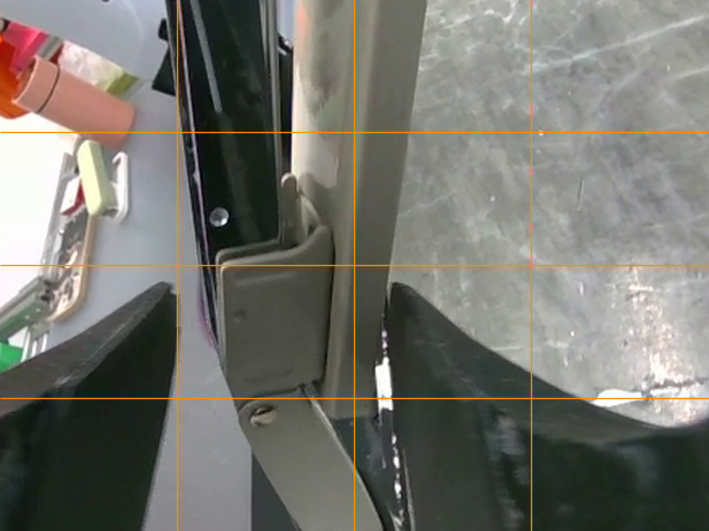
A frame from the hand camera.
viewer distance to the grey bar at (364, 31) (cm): 8.1
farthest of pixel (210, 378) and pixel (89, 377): pixel (210, 378)
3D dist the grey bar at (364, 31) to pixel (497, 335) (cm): 27.2
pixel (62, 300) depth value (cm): 72.1
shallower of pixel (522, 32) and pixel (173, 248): pixel (522, 32)
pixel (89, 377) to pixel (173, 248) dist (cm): 52.9
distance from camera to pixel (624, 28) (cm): 34.0
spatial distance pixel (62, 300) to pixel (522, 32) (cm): 58.7
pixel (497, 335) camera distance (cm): 33.5
